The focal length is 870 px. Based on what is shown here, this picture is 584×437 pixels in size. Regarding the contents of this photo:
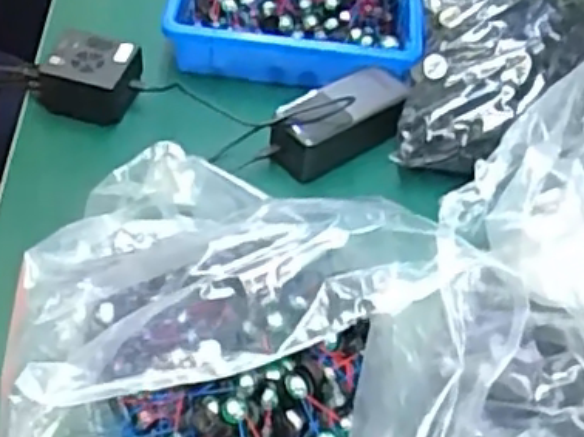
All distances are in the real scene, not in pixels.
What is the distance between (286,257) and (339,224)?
0.034 m

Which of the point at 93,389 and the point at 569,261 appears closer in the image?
the point at 93,389

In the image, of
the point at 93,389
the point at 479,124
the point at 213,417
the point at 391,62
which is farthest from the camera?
the point at 391,62

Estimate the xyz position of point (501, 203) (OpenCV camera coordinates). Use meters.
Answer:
(0.119, -0.009, 0.512)

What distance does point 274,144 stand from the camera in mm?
773

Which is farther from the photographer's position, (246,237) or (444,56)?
(444,56)

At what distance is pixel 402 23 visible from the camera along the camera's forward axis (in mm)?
902

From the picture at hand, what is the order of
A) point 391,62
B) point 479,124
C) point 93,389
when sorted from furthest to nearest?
point 391,62
point 479,124
point 93,389

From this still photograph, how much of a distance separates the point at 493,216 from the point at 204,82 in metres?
0.428

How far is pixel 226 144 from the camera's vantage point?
0.785 m

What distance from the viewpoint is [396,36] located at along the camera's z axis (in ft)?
2.929

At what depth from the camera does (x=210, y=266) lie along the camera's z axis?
1.506ft

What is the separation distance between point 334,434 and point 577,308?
16.2 centimetres

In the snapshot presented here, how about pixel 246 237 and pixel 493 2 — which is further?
pixel 493 2

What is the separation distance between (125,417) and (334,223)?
19.5cm

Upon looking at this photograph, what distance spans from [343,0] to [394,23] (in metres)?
0.060

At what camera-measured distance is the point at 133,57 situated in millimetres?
792

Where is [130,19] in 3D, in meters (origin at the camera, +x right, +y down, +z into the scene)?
(-0.245, -0.303, 1.307)

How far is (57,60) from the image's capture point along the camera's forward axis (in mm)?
795

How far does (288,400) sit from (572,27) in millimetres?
441

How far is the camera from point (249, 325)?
438 millimetres

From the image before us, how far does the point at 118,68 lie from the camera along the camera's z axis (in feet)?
2.617

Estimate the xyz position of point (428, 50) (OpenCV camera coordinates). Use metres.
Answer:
(0.125, -0.156, 0.820)
